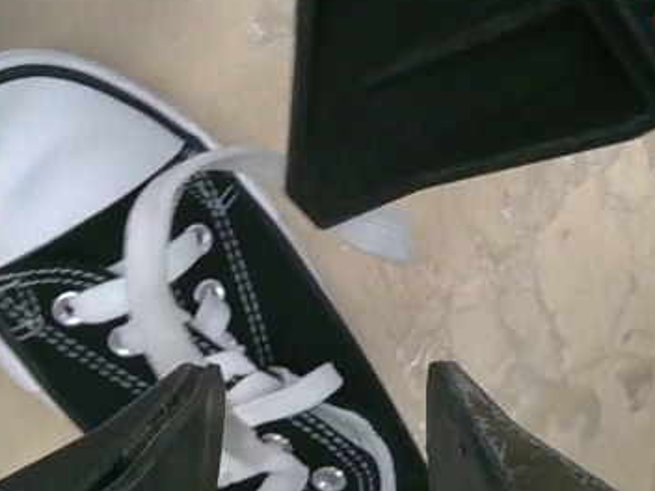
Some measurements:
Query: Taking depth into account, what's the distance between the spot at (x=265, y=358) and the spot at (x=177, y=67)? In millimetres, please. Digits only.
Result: 105
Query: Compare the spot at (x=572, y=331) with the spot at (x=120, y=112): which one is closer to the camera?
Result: spot at (x=120, y=112)
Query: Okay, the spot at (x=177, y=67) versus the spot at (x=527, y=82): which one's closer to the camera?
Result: spot at (x=527, y=82)
